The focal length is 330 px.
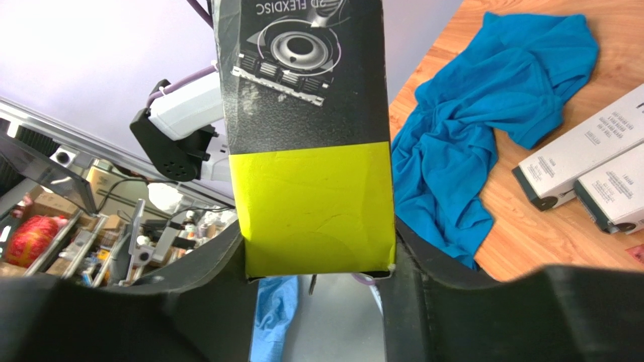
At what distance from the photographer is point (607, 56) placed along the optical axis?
393mm

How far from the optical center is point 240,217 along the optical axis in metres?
0.107

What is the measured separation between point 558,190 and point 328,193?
0.354 meters

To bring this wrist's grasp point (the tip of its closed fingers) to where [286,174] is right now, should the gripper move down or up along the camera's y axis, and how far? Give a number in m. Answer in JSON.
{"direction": "up", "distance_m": 0.019}

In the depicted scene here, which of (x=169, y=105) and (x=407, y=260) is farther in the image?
(x=169, y=105)

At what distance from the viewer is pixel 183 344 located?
2.55 inches

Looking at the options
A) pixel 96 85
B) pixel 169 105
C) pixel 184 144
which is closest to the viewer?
pixel 169 105

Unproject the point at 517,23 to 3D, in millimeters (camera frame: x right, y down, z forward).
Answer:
(322, -252, 516)

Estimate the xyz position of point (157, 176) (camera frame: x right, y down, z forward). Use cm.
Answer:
(-38.5, -0.9, 77.7)

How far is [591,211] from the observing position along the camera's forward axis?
0.311 m

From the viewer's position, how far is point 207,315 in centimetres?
7.6

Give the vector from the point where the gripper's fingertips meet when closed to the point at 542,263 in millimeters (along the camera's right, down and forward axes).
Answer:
(248, 75, 205)

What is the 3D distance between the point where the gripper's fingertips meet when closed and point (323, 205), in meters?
0.048

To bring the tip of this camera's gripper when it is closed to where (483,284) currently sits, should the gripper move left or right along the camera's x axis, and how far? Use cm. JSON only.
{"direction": "right", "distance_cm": 3.5}

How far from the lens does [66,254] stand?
161.09 inches

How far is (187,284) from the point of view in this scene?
0.228 feet

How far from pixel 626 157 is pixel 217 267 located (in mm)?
385

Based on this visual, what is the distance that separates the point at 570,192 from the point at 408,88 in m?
0.460

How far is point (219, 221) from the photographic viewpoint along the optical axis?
3.659 feet

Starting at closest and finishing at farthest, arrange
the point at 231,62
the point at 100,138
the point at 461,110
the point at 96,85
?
the point at 231,62 → the point at 461,110 → the point at 96,85 → the point at 100,138

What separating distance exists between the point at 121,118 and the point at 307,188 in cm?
79.2

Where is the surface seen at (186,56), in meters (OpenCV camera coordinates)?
(-0.285, -0.270, 0.702)

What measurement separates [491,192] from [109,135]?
79.7 centimetres

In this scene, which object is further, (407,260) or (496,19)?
(496,19)

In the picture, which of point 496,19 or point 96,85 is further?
point 96,85

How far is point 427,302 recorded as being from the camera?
73 mm

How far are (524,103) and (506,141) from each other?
0.191 ft
